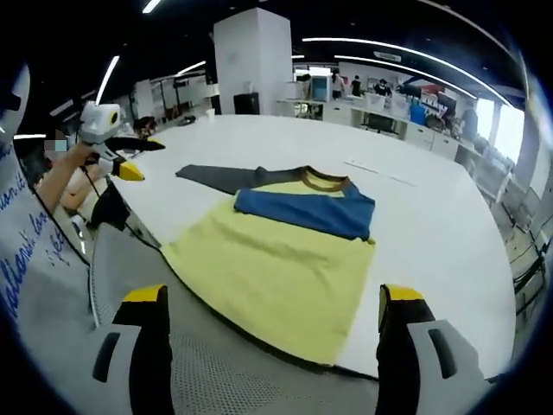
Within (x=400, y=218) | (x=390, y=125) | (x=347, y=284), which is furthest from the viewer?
(x=390, y=125)

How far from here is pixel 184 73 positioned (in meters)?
4.588

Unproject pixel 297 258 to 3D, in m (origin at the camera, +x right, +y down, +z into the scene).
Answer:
(0.042, 0.089, 0.308)

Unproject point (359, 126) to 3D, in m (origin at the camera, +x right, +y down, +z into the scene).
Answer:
(1.407, -1.337, 2.566)

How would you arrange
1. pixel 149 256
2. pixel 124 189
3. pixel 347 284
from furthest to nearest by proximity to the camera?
pixel 124 189 > pixel 149 256 > pixel 347 284

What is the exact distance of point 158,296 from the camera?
0.081 meters

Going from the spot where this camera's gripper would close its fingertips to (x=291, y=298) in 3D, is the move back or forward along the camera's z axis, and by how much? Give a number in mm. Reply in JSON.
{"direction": "forward", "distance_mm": 123}

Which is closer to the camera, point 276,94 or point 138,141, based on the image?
point 138,141

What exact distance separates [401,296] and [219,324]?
24.2 centimetres

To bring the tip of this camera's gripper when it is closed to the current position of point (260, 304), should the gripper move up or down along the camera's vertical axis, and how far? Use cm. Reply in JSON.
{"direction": "down", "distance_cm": 8.9}

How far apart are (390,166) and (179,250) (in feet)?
2.416

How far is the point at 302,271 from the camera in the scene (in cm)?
28.9

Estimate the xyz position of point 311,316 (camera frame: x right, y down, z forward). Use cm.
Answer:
(5.4, 15.6, 22.4)

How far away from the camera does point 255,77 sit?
2391 millimetres

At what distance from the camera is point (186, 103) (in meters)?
5.185

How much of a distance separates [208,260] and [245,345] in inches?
6.56

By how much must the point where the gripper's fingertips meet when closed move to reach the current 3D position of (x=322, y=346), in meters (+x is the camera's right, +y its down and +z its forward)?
(0.054, 0.128, 0.058)

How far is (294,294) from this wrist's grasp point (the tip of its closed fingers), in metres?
0.151

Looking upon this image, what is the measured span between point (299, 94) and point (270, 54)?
95.5 centimetres

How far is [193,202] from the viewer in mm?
461

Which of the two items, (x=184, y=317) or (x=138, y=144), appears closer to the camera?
(x=184, y=317)

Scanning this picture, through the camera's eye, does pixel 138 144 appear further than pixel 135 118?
No

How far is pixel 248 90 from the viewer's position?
2515mm

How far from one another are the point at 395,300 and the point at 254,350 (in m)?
0.206

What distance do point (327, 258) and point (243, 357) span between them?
21.2 centimetres

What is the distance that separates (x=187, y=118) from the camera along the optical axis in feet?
4.643

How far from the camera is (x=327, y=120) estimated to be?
225.2 cm
